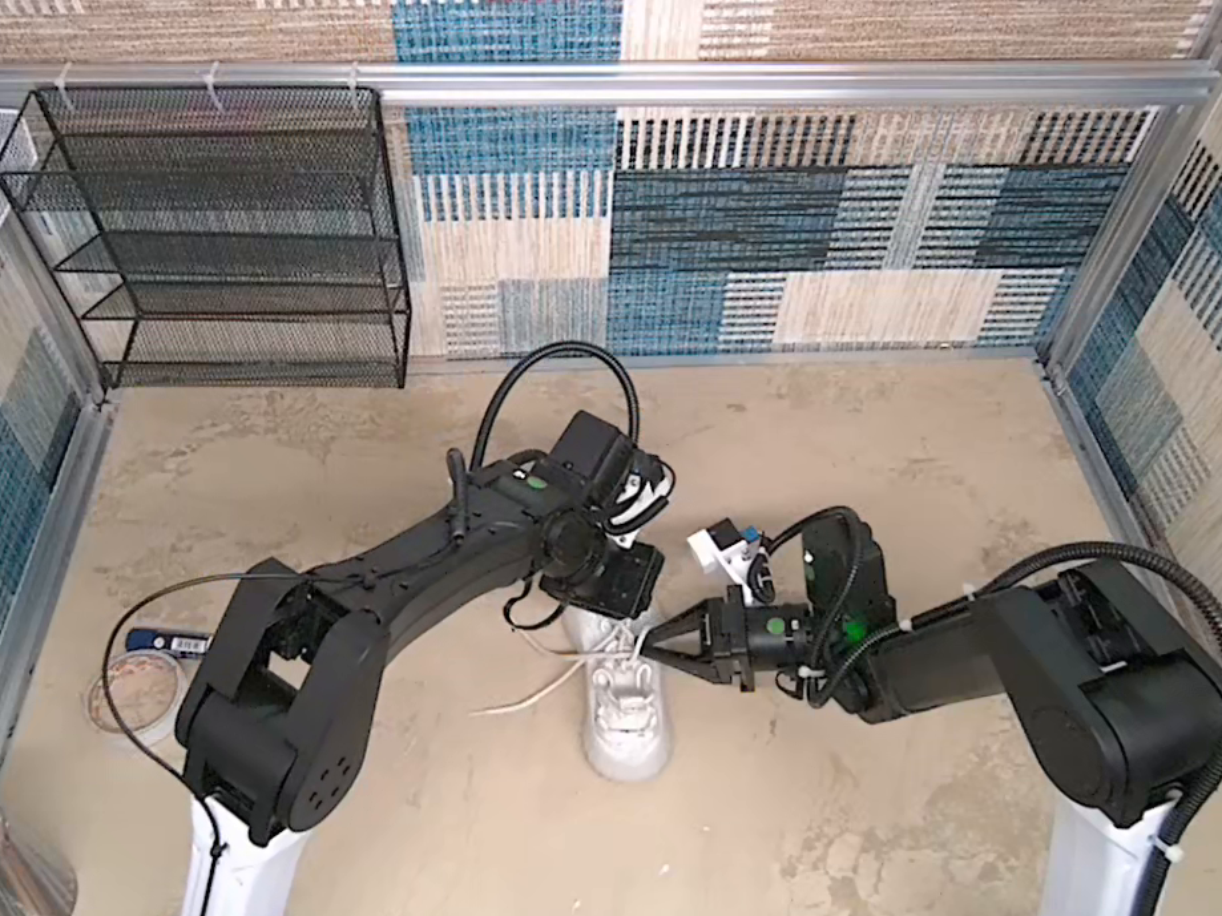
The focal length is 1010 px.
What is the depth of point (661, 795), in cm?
89.5
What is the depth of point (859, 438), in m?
1.165
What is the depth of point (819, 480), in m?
1.117
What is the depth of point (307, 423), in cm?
117.7
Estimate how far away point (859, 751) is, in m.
0.919
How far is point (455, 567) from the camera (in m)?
0.632
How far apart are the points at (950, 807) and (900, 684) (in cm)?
22.3
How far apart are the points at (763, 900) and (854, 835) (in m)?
0.100
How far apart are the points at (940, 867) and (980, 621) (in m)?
0.368
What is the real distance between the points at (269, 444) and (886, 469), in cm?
69.9
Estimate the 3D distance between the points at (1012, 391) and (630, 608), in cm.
64.1
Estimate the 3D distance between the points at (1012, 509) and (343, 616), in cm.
81.4
